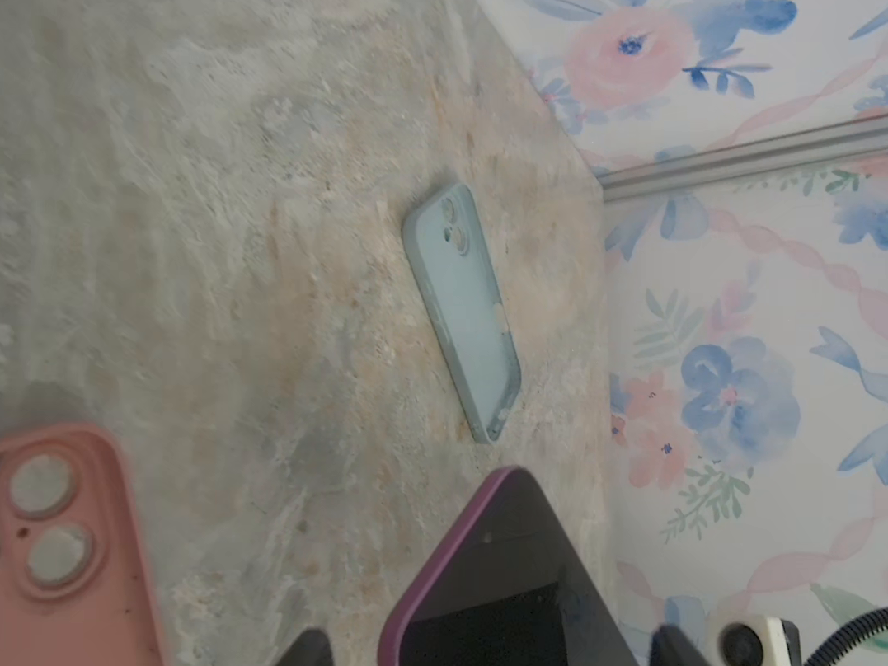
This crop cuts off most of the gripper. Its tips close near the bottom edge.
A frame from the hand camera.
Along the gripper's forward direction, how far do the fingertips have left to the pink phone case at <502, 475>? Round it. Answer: 3 inches.
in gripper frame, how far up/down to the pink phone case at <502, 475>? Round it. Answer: 1 inch down.
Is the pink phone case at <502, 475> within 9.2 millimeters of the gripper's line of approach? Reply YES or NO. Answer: NO.
